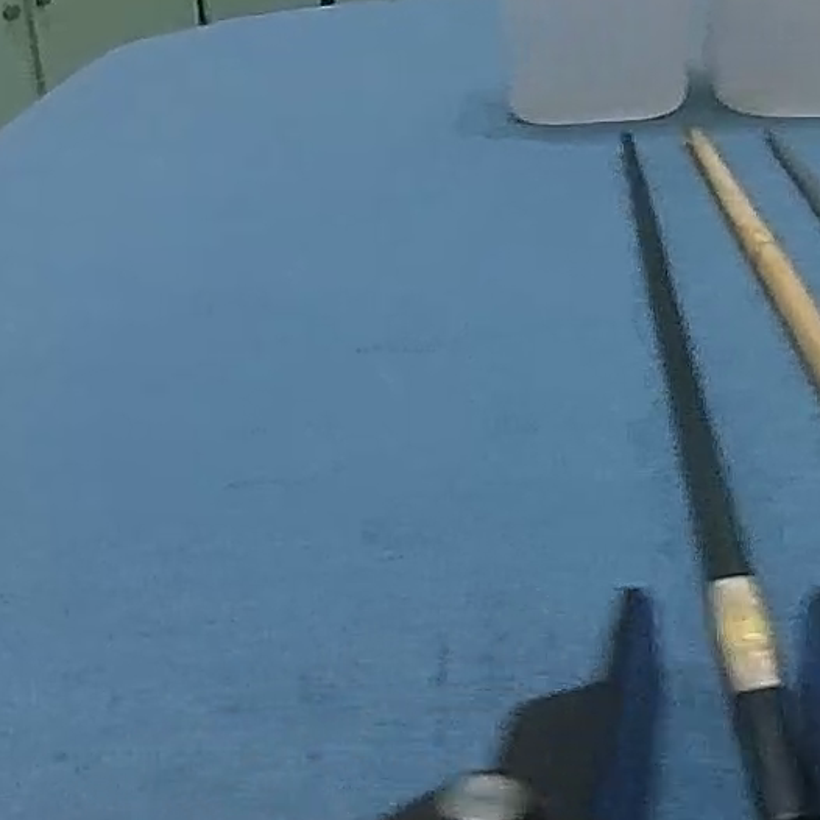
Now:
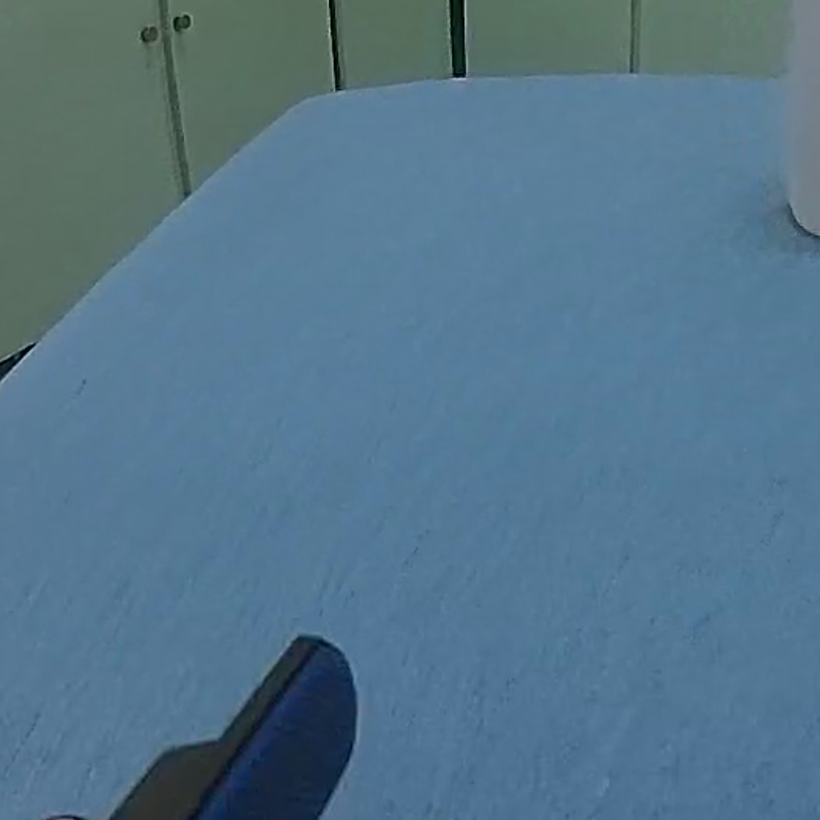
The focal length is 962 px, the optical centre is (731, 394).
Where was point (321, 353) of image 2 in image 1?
[20, 275]
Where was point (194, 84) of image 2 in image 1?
[60, 59]
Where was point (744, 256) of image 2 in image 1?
[446, 146]
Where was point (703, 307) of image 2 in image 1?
[379, 196]
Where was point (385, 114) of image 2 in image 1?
[172, 57]
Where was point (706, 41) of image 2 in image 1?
out of view
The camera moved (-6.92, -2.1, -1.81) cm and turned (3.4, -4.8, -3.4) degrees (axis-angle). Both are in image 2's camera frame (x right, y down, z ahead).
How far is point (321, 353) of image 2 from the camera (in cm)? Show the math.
Same point in image 1: (20, 275)
Lens distortion: too large to triangulate
Estimated depth ≈ 26.1 cm
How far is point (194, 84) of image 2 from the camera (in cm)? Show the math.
Same point in image 1: (60, 59)
Lens distortion: too large to triangulate
Estimated depth ≈ 136.7 cm
